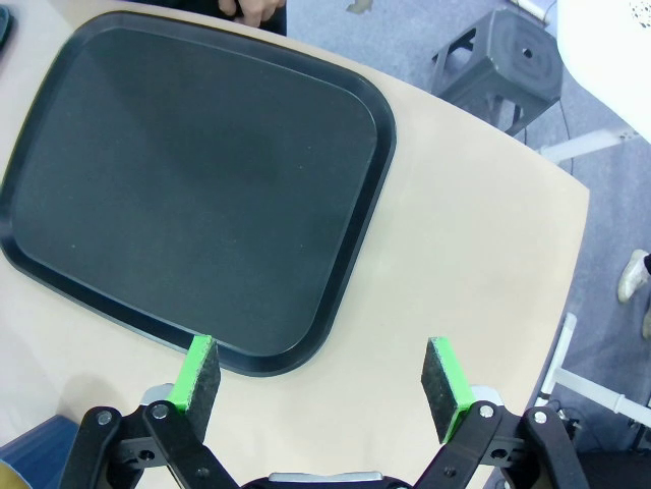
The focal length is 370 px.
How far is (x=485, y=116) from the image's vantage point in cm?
115.2

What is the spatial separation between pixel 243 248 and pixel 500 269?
24.1cm

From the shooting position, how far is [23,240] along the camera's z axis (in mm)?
271

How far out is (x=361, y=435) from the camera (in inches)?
12.48

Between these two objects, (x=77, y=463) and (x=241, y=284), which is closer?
(x=77, y=463)

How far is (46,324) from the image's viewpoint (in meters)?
0.279

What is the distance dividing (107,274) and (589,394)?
150.8 centimetres

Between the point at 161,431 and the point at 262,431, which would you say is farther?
the point at 262,431

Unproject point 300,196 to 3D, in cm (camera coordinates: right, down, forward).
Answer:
(-2.1, -4.7, 30.3)

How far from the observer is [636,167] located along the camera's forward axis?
4.434 ft

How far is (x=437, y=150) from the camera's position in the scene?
0.321 meters

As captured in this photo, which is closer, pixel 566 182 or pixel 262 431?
pixel 262 431

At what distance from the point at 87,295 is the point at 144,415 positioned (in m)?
0.246

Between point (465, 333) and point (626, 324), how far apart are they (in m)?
1.742

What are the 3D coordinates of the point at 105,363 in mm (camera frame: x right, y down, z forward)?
(-205, 102, 288)

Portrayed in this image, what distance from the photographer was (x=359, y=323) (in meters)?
0.316

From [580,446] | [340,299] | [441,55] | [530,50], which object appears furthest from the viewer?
[580,446]

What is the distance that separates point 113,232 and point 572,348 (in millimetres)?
1706

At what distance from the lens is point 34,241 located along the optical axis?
0.896 feet

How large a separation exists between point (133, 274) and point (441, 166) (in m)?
0.291

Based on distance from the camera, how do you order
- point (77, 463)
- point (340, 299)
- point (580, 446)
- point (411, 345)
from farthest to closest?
point (580, 446) → point (411, 345) → point (340, 299) → point (77, 463)

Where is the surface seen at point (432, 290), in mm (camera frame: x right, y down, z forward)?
(96, 35, 323)

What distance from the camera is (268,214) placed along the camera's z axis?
300mm
